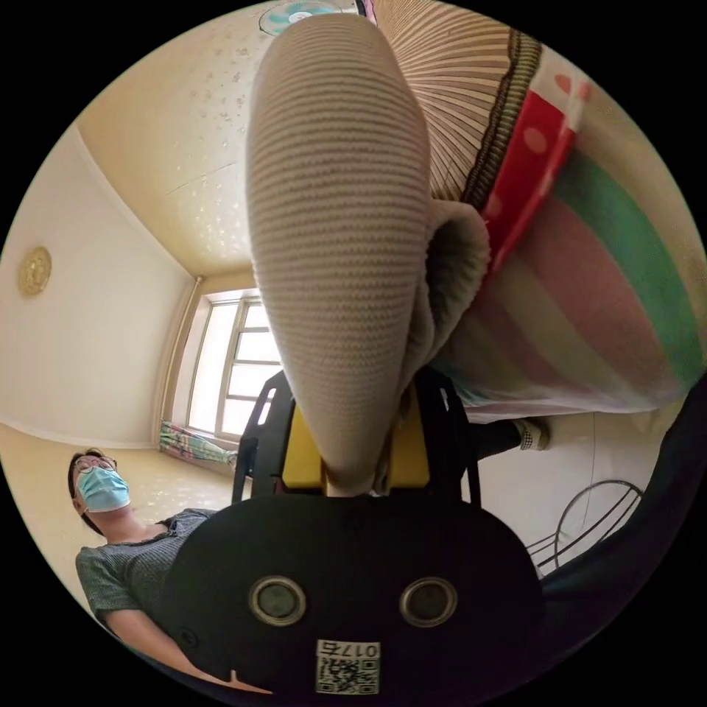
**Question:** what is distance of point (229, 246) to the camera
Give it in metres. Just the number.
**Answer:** 1.85

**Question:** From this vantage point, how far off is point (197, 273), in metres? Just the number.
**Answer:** 2.23

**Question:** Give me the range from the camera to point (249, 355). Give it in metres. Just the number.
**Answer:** 2.25

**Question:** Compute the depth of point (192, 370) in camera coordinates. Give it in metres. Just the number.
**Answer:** 2.26

